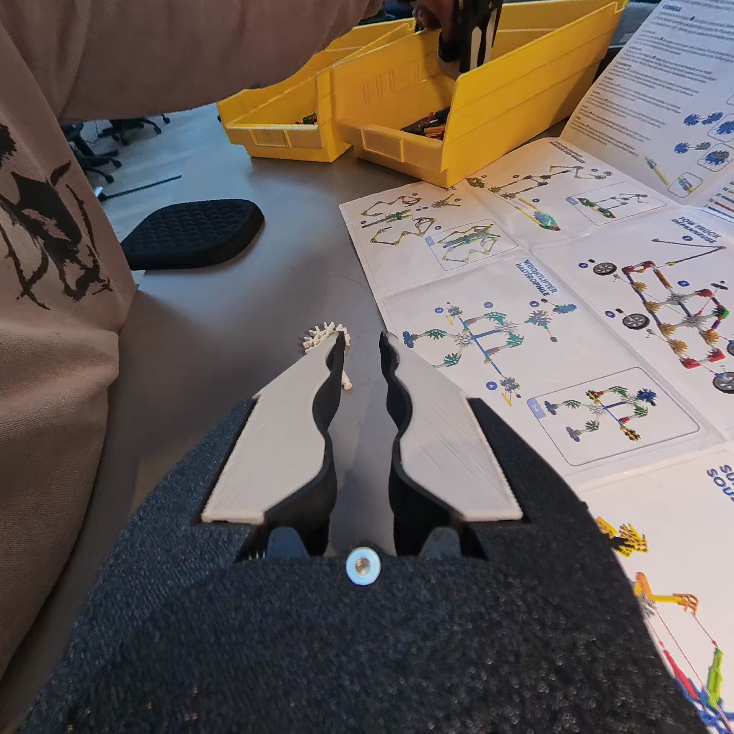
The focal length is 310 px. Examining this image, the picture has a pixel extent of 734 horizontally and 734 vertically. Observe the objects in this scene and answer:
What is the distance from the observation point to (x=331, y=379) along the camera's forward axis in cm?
10.3

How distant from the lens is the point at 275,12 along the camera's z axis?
0.880ft

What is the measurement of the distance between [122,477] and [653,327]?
14.83 inches

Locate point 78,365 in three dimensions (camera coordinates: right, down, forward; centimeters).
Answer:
(-21.6, -0.1, 23.0)

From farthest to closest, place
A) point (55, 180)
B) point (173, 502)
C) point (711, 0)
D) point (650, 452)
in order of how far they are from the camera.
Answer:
point (711, 0), point (55, 180), point (650, 452), point (173, 502)

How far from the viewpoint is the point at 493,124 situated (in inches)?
13.42

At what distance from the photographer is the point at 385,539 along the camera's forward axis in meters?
0.163

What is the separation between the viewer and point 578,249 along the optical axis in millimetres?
266

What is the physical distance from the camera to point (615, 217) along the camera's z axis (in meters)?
0.282

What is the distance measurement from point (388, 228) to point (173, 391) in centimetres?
26.3

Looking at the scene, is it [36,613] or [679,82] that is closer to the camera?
[36,613]

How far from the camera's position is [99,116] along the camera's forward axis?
27.7 centimetres

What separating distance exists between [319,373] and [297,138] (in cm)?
48.9

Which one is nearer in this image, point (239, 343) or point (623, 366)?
point (623, 366)

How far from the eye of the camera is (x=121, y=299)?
0.315 meters

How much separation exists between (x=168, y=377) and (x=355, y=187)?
1.068 ft

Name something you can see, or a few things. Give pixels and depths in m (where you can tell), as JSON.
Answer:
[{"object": "white snowflake connector", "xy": [323, 335]}, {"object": "short white rod", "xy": [346, 382]}, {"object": "grey table", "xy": [246, 309], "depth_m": 0.297}, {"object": "building instruction sheet", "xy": [556, 317], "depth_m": 0.228}]

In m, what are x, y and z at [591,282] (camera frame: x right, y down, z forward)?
(0.177, -0.066, 0.242)
